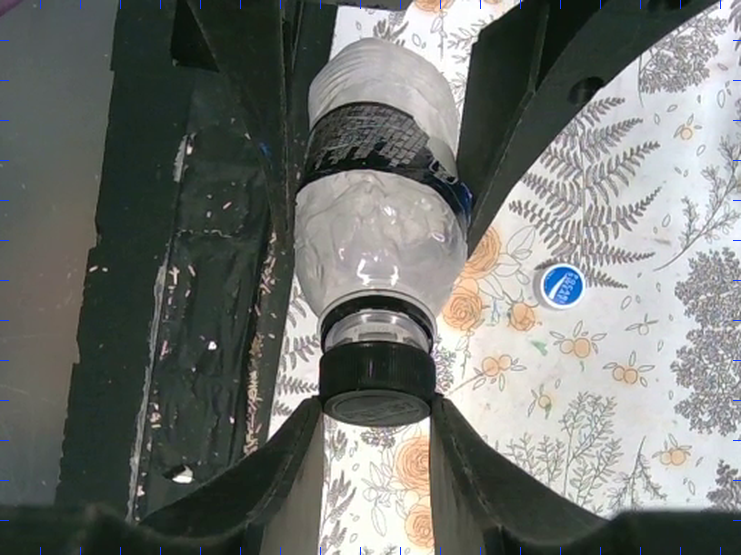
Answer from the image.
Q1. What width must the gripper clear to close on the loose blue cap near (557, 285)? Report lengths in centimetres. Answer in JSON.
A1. {"answer_cm": 2.9}

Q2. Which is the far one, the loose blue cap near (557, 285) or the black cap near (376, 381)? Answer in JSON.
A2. {"answer": "loose blue cap"}

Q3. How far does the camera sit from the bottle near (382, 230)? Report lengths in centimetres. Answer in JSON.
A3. {"answer_cm": 15.2}

